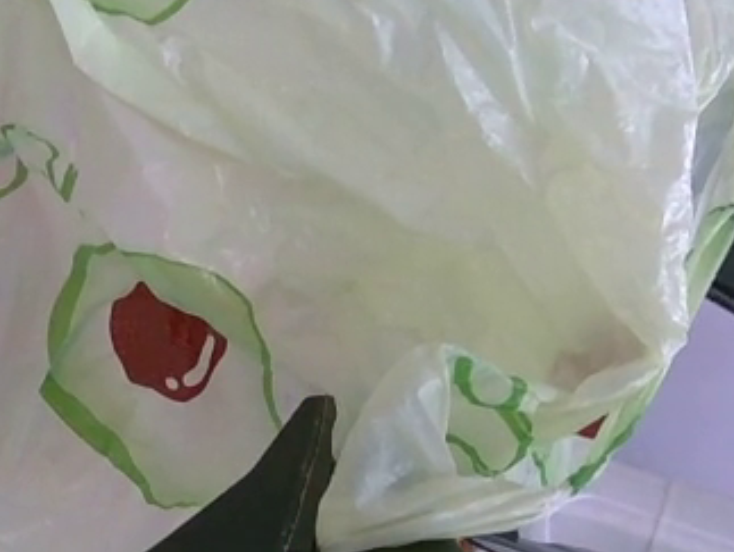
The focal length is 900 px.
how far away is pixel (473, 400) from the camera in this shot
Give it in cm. 12.0 cm
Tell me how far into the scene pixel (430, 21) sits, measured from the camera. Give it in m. 0.144 m
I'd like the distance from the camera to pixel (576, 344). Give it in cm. 14.3 cm
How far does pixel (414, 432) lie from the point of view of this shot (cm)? 10.9 cm
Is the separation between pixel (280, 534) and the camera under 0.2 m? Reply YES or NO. YES
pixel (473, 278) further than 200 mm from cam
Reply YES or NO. NO
